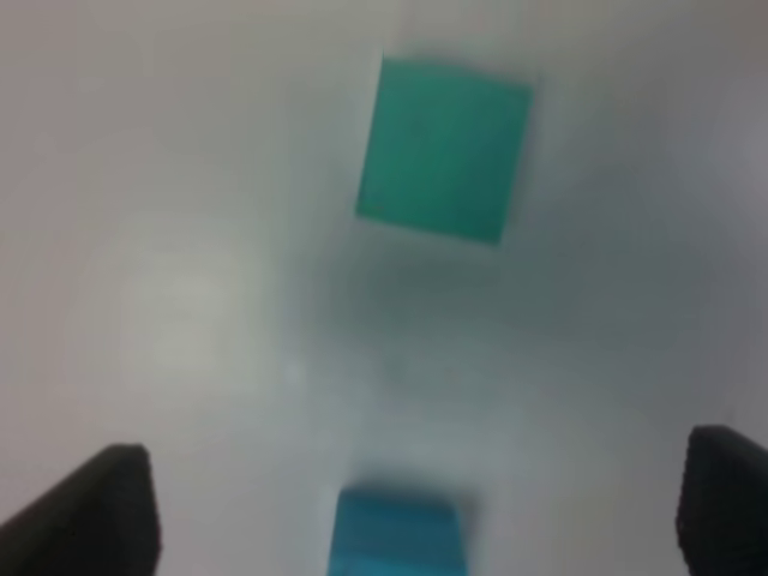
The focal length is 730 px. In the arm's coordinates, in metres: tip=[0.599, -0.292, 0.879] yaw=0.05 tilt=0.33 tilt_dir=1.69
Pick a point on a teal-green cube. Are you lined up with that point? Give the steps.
Teal-green cube: pixel (449, 125)
Going straight down, the gripper lands at: (389, 352)
Gap right in the image ≈ 0.017 m
Gap up in the image ≈ 0.070 m
Image right, in the arm's axes = (cos(yaw), sin(yaw)) = (cos(0.05), sin(0.05)) = (0.999, 0.050)
Image up, in the arm's axes = (-sin(yaw), cos(yaw)) = (-0.050, 0.999)
Move = gap right · image right + gap up · image up = 0.017 · (0.999, 0.050) + 0.070 · (-0.050, 0.999) = (0.013, 0.071) m
New position = tip + move = (0.599, -0.292) + (0.013, 0.071) = (0.612, -0.221) m
Distance to move = √(0.013² + 0.071²) = 0.072 m
Lined up (within 0.02 m)? 0.072 ≥ 0.02, so no
